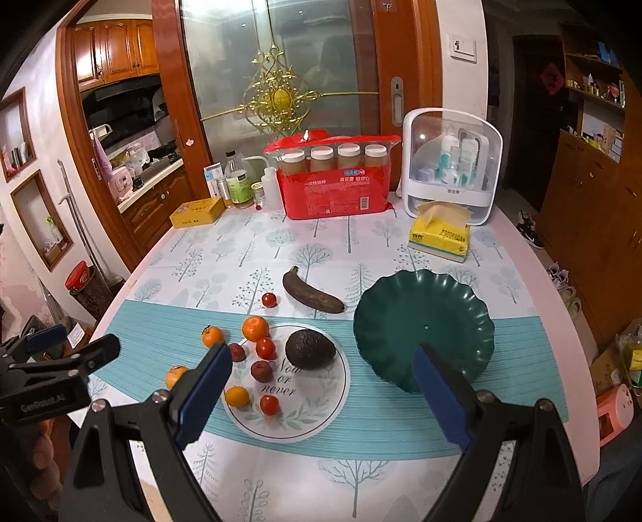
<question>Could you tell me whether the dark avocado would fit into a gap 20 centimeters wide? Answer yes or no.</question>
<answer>yes</answer>
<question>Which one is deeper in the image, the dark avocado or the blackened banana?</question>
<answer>the blackened banana</answer>
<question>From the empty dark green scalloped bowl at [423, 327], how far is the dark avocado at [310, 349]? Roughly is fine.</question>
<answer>approximately 19 centimeters</answer>
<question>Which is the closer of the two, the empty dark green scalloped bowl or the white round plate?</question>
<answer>the white round plate</answer>
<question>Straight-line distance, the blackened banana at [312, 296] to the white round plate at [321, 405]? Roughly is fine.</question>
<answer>approximately 18 centimeters</answer>
